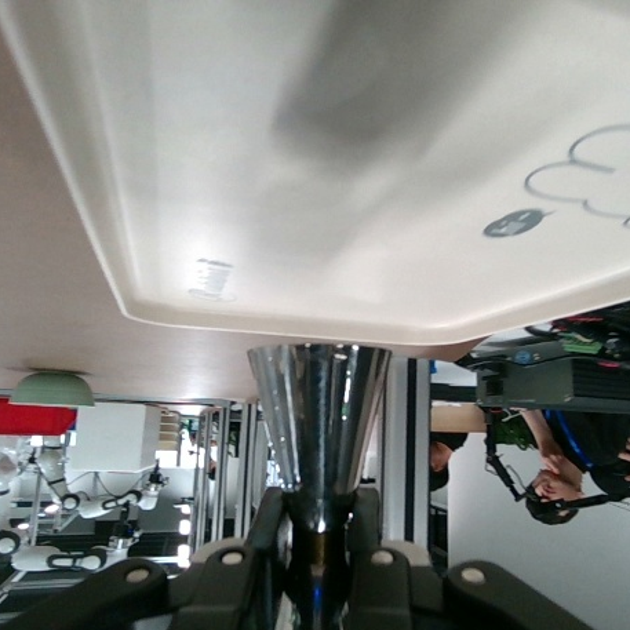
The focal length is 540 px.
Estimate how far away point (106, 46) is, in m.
0.10
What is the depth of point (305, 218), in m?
0.19
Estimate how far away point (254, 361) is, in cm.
15.5
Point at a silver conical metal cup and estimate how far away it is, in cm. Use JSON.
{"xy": [319, 389], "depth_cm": 14.2}
